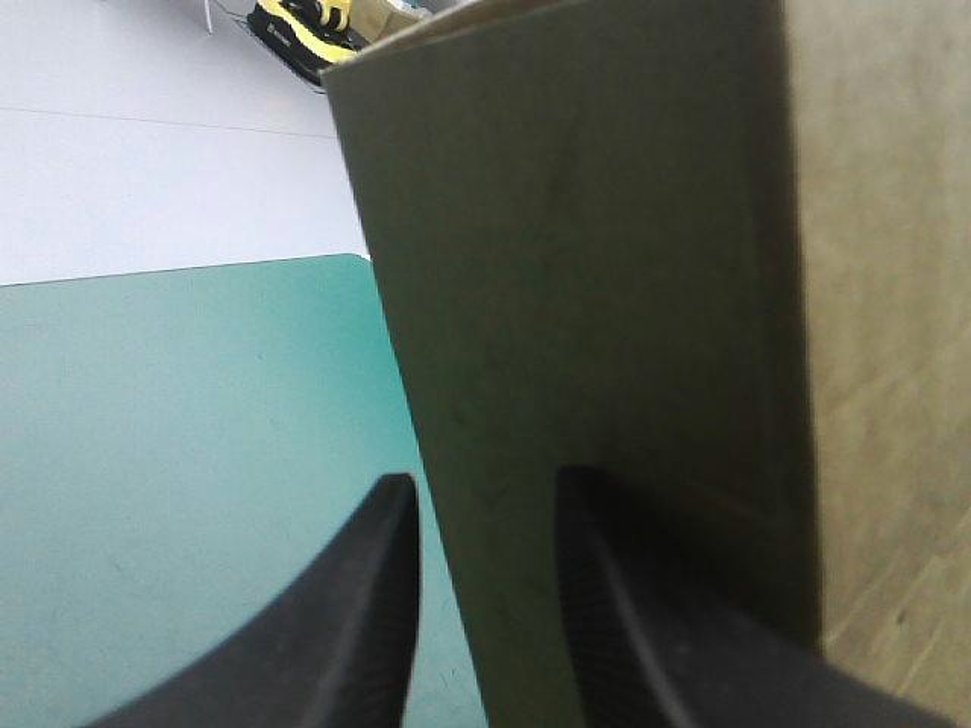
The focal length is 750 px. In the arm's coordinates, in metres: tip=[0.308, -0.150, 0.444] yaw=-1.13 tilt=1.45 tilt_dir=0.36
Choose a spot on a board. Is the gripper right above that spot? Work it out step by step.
Board: at (607, 273)
Spot straight below the gripper: (489, 524)
Gap right in the image ≈ -0.009 m (as if seen from straight overhead; perspective puts the point's pixel right of the landing spot)
Gap up in the image ≈ -0.001 m
Image right, in the arm's axes = (cos(yaw), sin(yaw)) = (cos(-1.13), sin(-1.13)) = (0.427, -0.904)
Image up, in the arm's axes = (-sin(yaw), cos(yaw)) = (0.904, 0.427)
Move = gap right × image right + gap up × image up = -0.009 × (0.427, -0.904) + (-0.001) × (0.904, 0.427) = (-0.005, 0.008) m
Goal = tip + move = (0.308, -0.150) + (-0.005, 0.008) = (0.303, -0.142) m
Length of the move = √((-0.005)² + 0.008²) = 0.009 m
Lined up (within 0.02 m)? 0.009 < 0.02, so yes
